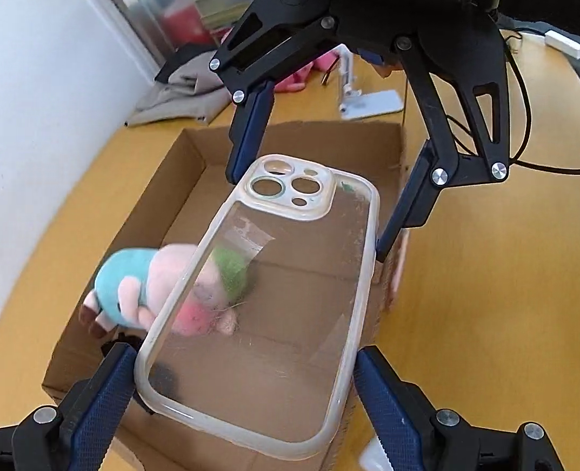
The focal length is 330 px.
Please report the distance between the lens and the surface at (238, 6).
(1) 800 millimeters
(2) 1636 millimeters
(1) 800 millimeters
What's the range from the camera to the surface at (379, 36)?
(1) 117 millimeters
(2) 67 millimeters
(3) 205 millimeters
(1) 117 millimeters
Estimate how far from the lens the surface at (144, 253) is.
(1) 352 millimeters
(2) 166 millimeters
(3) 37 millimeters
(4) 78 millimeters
(1) 352 millimeters
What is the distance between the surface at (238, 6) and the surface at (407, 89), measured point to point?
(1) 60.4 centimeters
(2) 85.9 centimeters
(1) 60.4 centimeters
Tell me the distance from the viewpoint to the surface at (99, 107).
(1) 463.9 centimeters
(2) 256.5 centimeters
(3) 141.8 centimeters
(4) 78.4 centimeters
(4) 78.4 centimeters
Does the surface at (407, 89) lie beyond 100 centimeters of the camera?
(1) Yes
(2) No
(2) No
